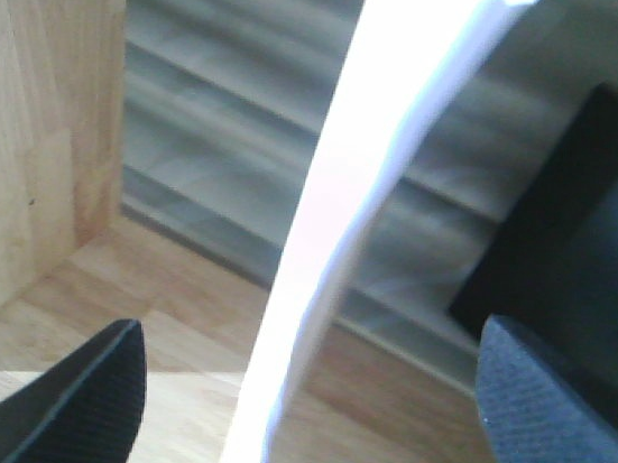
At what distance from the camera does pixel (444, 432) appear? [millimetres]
About 630 millimeters.
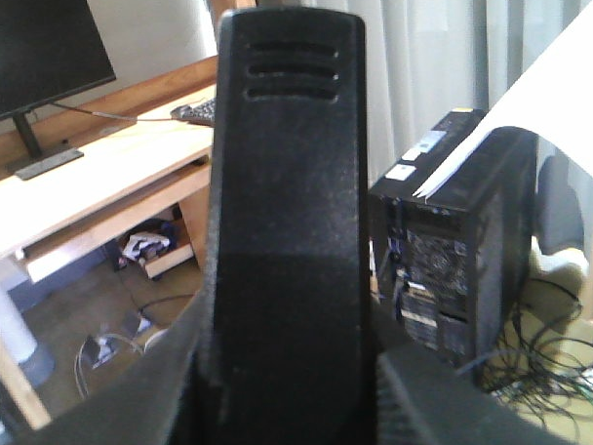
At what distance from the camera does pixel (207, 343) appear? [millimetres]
About 86 millimeters.
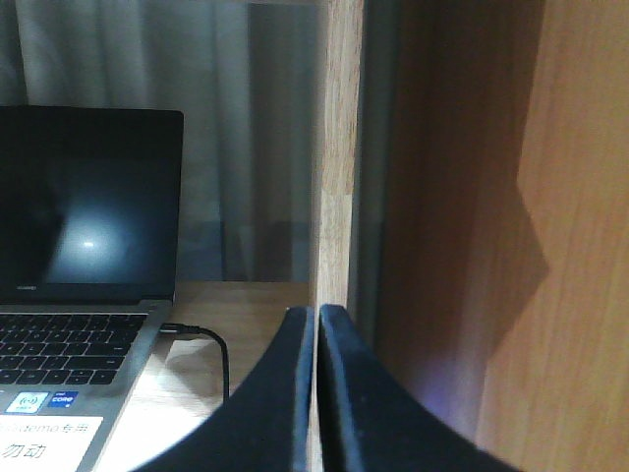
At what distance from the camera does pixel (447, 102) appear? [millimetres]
About 467 millimeters.
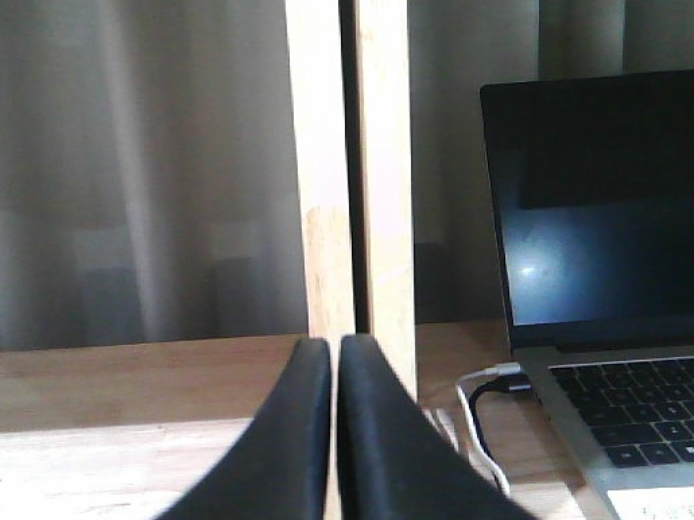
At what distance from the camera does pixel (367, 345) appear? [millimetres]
About 119 millimeters.
